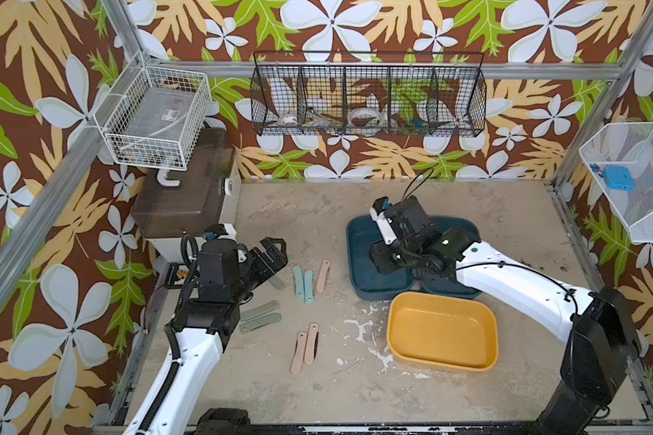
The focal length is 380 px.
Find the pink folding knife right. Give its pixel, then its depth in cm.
(311, 347), 88.4 cm
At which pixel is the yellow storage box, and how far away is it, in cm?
(435, 331), 91.2 cm
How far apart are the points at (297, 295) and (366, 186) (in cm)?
43.5
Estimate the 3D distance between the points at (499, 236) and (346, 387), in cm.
60.8
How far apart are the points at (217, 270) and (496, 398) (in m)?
0.65
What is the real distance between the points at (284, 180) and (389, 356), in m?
0.68
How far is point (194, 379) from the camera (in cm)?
49.3
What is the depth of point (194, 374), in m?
0.49
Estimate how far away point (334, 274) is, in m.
1.01
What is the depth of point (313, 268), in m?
1.03
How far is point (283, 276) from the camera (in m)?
1.00
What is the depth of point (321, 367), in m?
0.86
